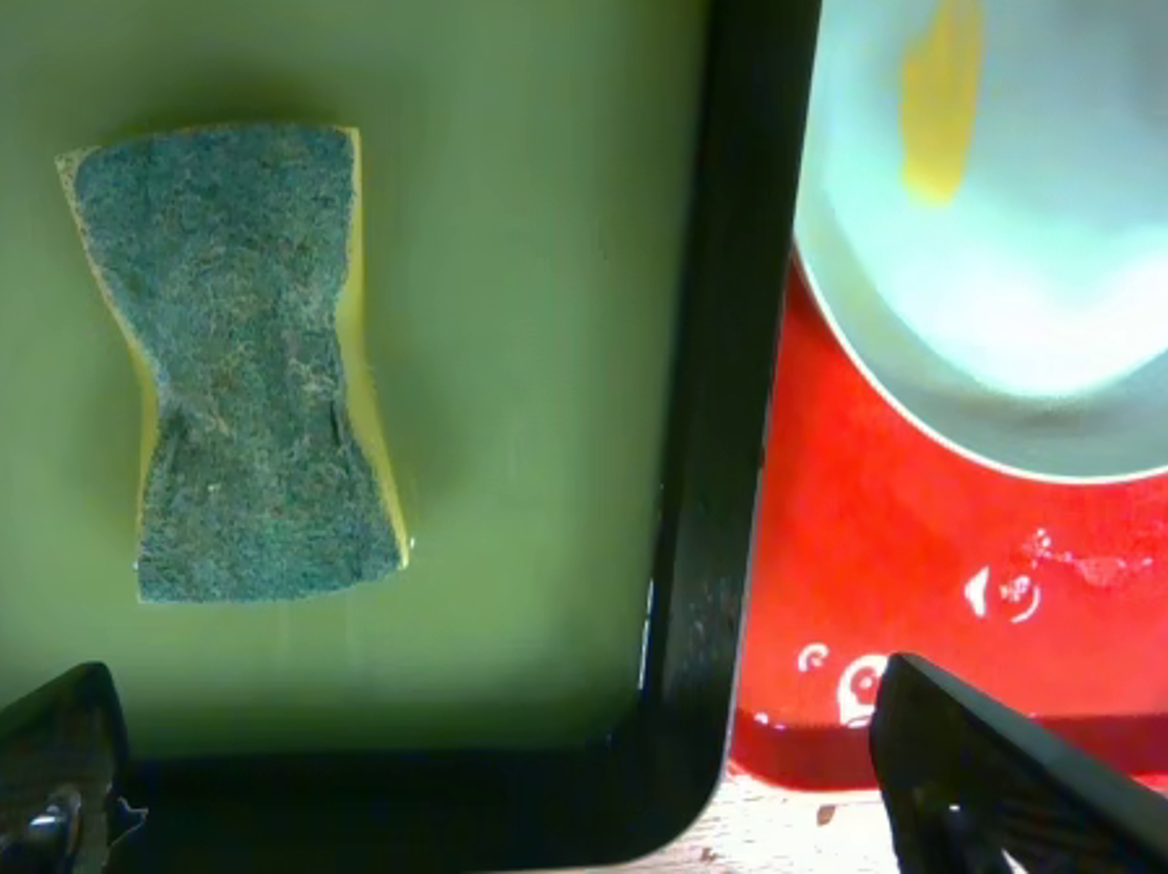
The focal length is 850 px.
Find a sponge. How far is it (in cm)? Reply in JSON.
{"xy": [248, 365], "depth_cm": 16.1}
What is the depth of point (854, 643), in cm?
22.6
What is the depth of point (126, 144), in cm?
15.2
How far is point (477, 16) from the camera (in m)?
0.180
